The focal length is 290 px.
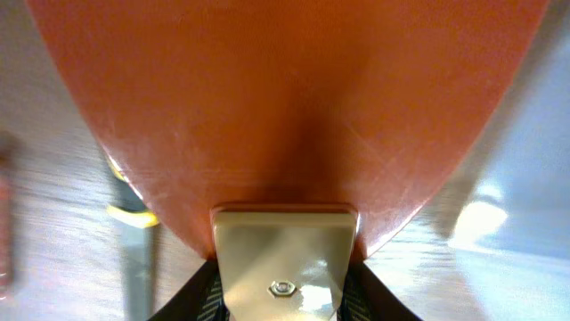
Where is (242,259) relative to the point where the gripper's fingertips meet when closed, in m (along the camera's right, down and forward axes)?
(-0.010, -0.009, -0.023)

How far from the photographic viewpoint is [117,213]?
0.196 m

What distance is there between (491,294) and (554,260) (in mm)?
49

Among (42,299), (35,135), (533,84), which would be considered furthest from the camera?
(42,299)

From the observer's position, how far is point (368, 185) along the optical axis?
6.7cm

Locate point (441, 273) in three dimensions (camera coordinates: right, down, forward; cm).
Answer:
(11.4, 8.2, 21.2)

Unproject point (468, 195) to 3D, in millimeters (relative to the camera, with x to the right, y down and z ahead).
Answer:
(115, 21, 182)

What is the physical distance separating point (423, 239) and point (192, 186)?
18.2 cm

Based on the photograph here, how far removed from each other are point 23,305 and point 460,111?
340mm

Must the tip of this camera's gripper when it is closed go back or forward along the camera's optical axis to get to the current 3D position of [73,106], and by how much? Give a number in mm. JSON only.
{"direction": "forward", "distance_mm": 71}

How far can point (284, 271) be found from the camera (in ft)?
0.241

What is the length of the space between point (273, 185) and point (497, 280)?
0.761 ft

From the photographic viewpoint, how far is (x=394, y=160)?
0.209ft

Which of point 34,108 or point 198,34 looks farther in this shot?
point 34,108

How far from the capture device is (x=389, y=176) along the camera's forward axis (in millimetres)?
66

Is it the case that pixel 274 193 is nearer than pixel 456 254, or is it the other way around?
pixel 274 193

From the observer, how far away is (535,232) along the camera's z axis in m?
0.193

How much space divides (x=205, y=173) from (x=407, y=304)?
0.226 meters

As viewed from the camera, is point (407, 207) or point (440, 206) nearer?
point (407, 207)

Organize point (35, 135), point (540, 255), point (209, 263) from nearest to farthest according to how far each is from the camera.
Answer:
point (209, 263), point (35, 135), point (540, 255)

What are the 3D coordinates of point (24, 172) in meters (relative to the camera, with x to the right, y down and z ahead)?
(-0.171, 0.007, 0.186)

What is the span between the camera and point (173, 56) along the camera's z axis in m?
0.053

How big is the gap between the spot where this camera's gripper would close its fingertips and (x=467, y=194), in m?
0.145

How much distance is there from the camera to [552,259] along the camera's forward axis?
0.202 meters

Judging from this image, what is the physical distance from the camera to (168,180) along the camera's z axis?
6.7 cm

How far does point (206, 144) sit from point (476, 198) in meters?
0.186

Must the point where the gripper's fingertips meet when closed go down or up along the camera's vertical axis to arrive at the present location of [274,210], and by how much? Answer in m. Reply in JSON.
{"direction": "up", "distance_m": 0.022}
